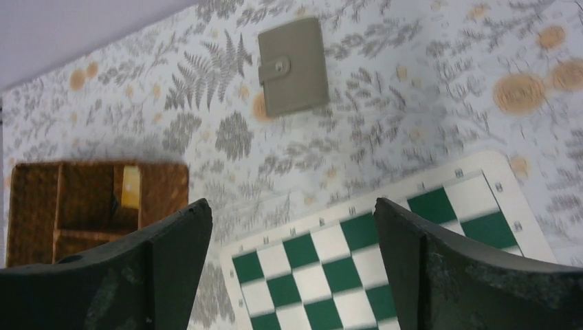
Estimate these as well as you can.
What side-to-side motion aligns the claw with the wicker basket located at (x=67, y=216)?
307 mm left

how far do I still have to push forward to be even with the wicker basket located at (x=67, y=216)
Approx. 124 mm

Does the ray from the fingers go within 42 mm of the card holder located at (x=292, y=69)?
No

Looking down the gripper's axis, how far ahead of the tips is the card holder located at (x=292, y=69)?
Approx. 222 mm

